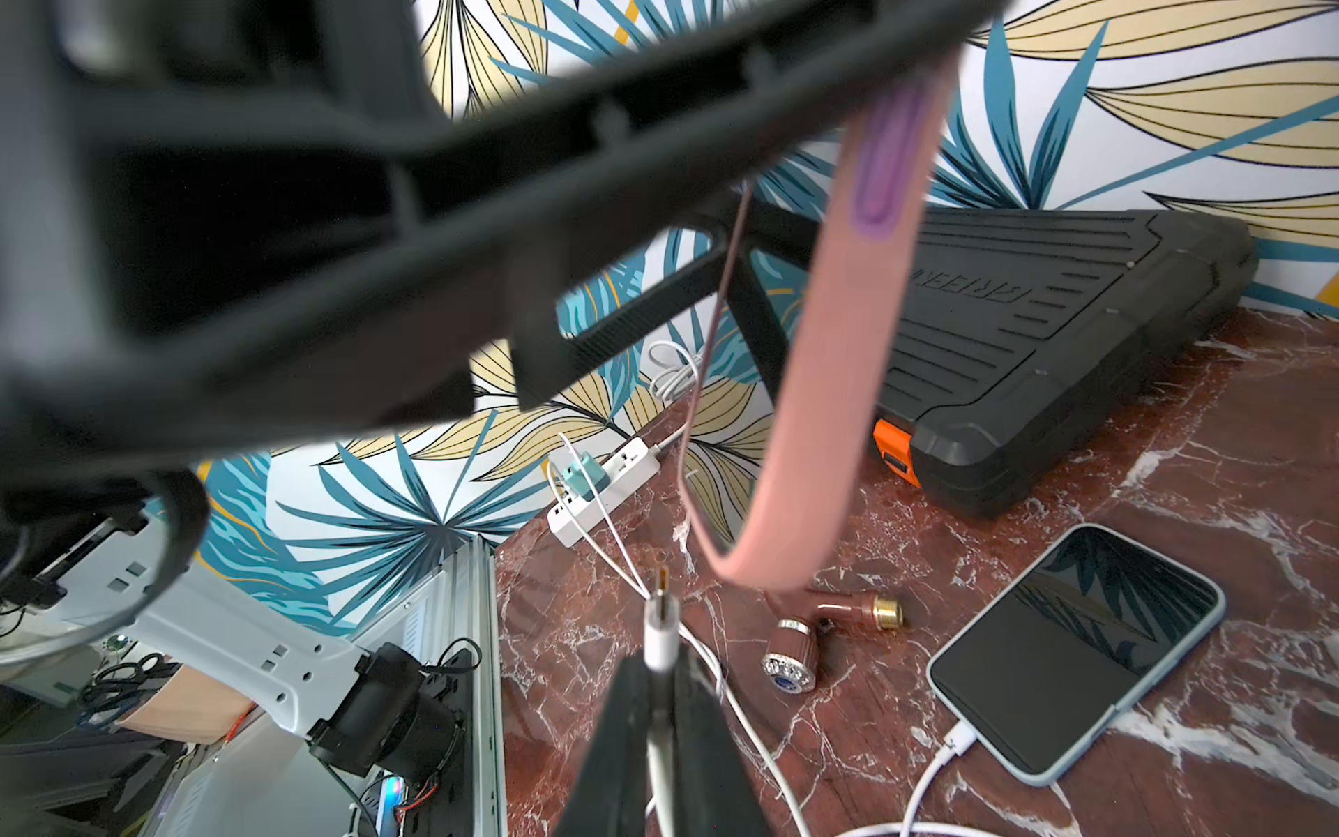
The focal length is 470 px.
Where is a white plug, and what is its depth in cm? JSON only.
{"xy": [630, 466], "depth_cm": 61.1}
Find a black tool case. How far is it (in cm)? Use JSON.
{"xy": [1053, 303], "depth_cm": 36.4}
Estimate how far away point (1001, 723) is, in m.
0.271
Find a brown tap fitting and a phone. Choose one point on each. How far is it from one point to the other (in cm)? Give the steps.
Brown tap fitting: at (848, 608), depth: about 34.9 cm
Phone: at (1104, 614), depth: about 28.0 cm
Difference across the image: about 12.7 cm
Depth difference = 34.9 - 28.0 = 6.9 cm
Distance = sqrt(difference across the image^2 + depth difference^2) = sqrt(12.7^2 + 6.9^2) = 14.5 cm
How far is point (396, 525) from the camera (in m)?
0.711
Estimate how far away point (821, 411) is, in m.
0.057
